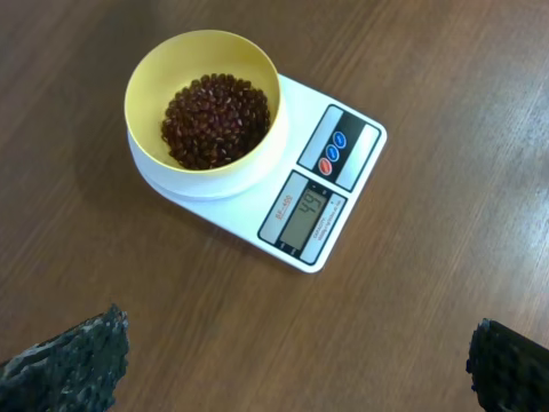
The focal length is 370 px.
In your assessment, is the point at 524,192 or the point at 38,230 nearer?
the point at 524,192

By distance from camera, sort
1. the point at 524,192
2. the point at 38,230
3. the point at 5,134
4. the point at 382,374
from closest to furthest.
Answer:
the point at 382,374 → the point at 524,192 → the point at 38,230 → the point at 5,134

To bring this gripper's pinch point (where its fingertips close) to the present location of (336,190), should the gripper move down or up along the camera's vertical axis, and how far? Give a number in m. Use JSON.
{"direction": "up", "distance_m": 0.048}

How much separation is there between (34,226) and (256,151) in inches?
9.28

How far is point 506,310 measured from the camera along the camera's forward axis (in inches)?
11.94

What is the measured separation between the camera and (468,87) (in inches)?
14.06

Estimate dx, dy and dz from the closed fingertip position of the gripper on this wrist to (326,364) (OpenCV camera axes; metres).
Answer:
(0.037, 0.099, 0.214)

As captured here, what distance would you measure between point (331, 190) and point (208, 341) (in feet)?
0.55

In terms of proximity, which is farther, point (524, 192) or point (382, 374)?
point (524, 192)

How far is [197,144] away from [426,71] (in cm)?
24.0

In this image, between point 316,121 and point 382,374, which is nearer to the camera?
point 382,374

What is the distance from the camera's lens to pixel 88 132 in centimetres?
38.7

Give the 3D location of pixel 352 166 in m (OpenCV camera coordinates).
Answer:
(0.071, -0.036, 0.332)

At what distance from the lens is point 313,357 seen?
0.31 m

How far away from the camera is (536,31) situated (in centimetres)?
36.5

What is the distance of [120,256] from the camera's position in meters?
0.35

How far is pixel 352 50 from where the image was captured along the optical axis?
0.38 meters

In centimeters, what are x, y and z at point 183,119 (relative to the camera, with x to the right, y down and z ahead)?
(-7.7, -7.4, 32.6)

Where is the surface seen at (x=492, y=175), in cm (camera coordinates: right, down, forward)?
(20.5, -2.9, 33.3)

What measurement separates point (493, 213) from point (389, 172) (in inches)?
4.01

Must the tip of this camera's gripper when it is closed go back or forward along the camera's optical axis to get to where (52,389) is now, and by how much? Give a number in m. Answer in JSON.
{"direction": "back", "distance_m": 0.023}

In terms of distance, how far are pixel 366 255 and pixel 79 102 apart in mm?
327

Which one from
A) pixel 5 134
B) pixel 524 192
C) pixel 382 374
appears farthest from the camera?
pixel 5 134

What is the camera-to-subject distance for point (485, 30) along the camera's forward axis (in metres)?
0.37

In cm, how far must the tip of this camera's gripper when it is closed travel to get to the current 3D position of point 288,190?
23.7

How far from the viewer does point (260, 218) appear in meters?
0.32

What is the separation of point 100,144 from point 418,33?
13.57 inches
